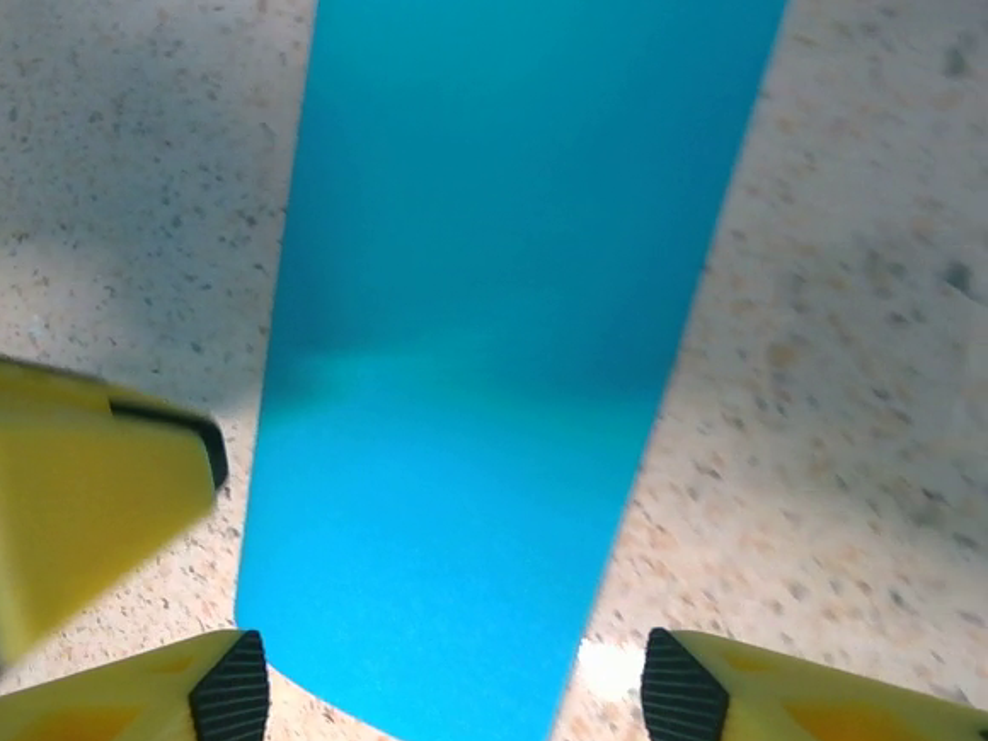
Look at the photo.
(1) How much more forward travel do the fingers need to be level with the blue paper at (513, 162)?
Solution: Roughly 7.4 cm ahead of the tips.
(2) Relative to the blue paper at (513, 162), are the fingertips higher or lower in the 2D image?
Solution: In the 2D image, the fingertips appear lower than the blue paper at (513, 162).
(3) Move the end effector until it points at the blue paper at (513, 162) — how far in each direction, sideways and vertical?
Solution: Needs 1.2 cm right and 5.9 cm up to point at the blue paper at (513, 162).
